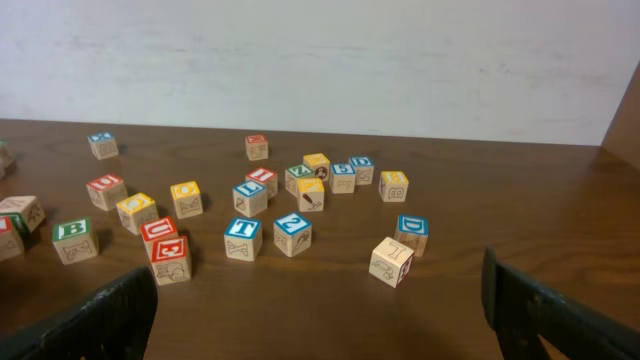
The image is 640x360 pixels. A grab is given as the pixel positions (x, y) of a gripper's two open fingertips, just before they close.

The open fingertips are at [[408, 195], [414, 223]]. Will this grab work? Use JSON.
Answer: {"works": false, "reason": "finger_hits_object"}

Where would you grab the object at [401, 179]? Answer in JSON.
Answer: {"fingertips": [[370, 195], [410, 189]]}

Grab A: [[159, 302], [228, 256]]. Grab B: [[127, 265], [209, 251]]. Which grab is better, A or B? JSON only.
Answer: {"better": "B", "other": "slips"}

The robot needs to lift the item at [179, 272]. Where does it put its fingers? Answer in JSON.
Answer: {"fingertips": [[138, 268], [197, 247]]}

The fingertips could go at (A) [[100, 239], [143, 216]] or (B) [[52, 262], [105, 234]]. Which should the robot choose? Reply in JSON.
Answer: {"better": "B", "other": "finger_hits_object"}

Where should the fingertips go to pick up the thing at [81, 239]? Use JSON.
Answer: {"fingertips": [[47, 256], [110, 239]]}

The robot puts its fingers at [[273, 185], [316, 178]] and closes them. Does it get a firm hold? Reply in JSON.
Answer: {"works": false, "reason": "blocked"}

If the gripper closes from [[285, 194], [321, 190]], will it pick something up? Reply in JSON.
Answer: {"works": true}

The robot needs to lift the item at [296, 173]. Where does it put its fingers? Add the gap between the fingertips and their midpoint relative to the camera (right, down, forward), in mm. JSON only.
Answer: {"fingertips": [[283, 200], [327, 191]], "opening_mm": 62, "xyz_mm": [-14, 22, 424]}

